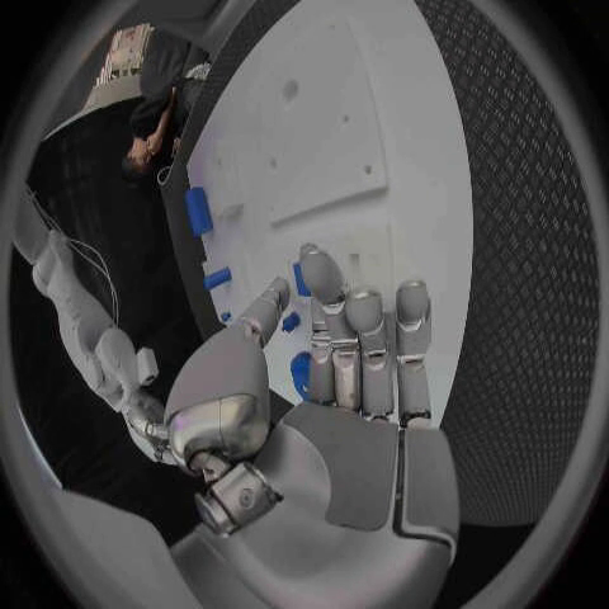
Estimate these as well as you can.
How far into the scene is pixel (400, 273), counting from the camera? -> 10.5 centimeters
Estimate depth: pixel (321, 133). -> 9.5 centimeters
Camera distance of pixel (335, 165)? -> 9.8 centimeters
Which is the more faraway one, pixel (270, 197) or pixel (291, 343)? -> Pixel (291, 343)
